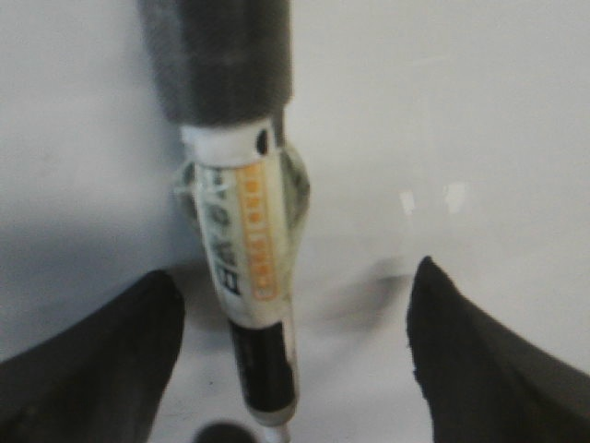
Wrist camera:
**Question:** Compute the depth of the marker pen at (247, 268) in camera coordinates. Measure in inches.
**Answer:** The camera is 3.6 inches from the marker pen at (247, 268).

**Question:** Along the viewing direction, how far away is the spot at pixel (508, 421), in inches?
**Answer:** Its depth is about 2.9 inches.

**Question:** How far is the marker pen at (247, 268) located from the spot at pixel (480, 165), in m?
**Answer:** Best guess: 0.072 meters.

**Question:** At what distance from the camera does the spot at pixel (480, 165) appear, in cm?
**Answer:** The depth is 12.4 centimeters.

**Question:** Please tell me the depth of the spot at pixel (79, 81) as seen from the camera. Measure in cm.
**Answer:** I'd say 8.8 centimeters.

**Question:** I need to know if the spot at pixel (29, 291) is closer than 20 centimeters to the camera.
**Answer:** yes

